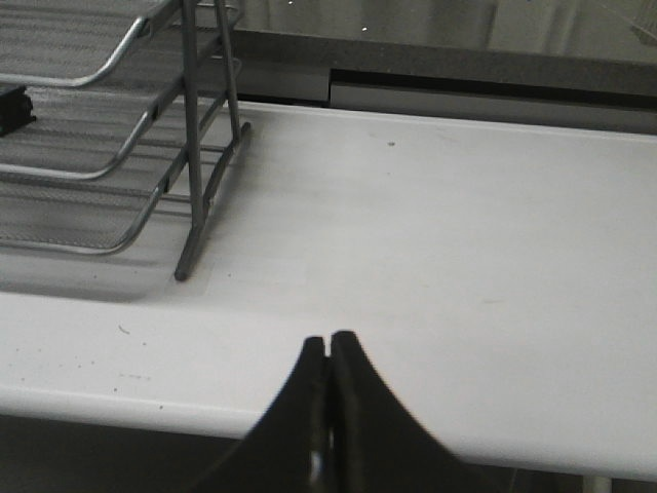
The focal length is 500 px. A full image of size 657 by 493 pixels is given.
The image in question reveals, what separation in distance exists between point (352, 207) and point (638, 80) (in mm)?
407

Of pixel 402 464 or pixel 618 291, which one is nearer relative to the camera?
pixel 402 464

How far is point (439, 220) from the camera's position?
490 mm

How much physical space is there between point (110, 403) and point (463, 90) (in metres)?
0.55

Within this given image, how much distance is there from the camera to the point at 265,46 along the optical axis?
0.64 metres

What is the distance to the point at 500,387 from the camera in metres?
0.34

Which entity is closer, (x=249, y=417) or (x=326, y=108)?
(x=249, y=417)

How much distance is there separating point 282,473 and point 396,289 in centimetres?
34.9

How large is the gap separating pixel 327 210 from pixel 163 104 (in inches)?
7.61

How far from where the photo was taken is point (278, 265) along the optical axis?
0.42 metres

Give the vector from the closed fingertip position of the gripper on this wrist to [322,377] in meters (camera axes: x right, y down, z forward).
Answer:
(-0.003, -0.006, -0.025)

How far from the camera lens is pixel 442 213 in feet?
1.64

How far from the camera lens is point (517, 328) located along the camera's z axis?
0.38 meters

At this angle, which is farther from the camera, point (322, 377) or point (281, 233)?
point (281, 233)

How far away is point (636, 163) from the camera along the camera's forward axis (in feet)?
2.00

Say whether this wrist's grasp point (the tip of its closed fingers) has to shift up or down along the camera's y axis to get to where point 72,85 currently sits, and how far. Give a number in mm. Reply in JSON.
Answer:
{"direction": "up", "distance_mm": 118}

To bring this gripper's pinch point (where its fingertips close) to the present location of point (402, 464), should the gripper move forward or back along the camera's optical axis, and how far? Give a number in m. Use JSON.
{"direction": "back", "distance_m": 0.051}

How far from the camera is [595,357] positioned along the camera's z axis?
0.36m

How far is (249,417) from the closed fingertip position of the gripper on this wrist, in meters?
0.21

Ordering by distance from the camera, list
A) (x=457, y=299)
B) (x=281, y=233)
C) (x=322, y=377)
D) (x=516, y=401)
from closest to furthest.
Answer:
(x=322, y=377)
(x=516, y=401)
(x=457, y=299)
(x=281, y=233)

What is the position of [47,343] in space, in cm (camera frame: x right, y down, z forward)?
(-18.6, 7.3, 34.2)

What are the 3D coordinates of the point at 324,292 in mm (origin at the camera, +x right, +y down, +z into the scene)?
(0, 45, 398)

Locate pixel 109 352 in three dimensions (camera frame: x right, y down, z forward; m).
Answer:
(-0.144, 0.079, 0.339)

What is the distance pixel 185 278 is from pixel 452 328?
8.20 inches

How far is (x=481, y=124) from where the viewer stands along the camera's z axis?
0.67 metres

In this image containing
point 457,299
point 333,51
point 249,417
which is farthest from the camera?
point 333,51

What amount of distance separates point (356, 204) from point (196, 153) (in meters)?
0.17
